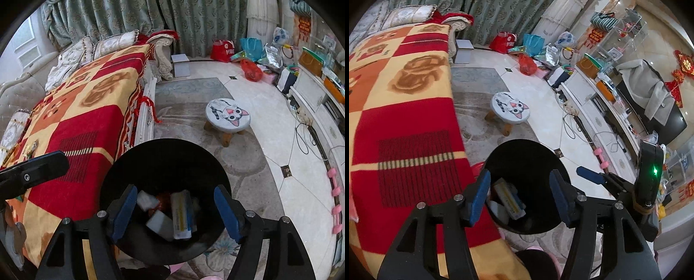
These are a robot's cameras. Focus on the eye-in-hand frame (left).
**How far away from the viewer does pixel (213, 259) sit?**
approx. 0.45 m

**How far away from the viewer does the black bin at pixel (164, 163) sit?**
approx. 0.26 m

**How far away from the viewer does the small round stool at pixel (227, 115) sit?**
approx. 0.67 m

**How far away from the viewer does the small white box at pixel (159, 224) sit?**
approx. 0.32 m

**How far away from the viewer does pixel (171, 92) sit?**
approx. 1.12 m

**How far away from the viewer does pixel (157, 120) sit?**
approx. 0.87 m

